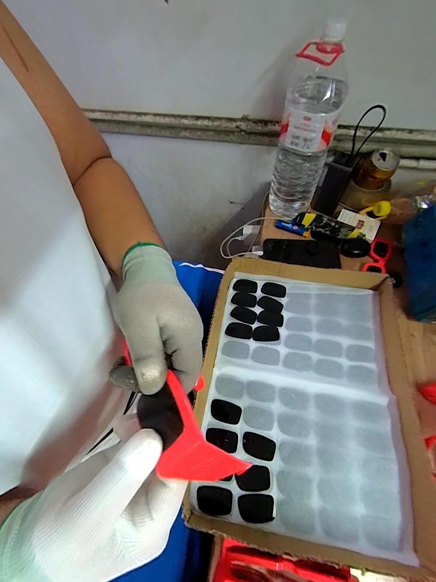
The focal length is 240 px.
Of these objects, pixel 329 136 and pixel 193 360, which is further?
pixel 329 136

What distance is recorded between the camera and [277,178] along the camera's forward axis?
0.561 meters

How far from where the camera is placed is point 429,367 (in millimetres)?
438

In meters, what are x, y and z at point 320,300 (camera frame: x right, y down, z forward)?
(0.204, 0.018, 0.486)

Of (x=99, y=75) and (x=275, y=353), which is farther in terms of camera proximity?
(x=99, y=75)

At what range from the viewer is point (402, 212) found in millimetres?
593

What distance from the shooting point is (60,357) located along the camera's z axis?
22.0 cm

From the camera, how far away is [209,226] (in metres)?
0.925

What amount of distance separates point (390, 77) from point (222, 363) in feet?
2.342

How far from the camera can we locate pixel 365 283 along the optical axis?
1.554 ft

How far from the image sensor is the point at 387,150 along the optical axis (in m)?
0.558

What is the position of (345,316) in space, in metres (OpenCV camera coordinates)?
(0.243, 0.049, 0.466)

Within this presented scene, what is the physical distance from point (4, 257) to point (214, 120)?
0.570 m

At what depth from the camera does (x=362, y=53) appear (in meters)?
0.491

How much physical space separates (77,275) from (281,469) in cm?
37.6

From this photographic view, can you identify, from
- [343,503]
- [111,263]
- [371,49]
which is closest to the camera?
[111,263]

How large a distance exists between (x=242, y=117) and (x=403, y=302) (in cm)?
53.3

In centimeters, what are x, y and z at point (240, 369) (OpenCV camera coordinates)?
(3.8, 13.6, 42.4)

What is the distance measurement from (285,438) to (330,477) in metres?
0.073

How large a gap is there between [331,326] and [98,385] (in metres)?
0.397

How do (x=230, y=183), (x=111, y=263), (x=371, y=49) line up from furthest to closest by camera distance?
(x=230, y=183) > (x=371, y=49) > (x=111, y=263)

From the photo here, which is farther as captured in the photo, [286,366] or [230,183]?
[230,183]

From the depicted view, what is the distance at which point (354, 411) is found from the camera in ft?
1.261
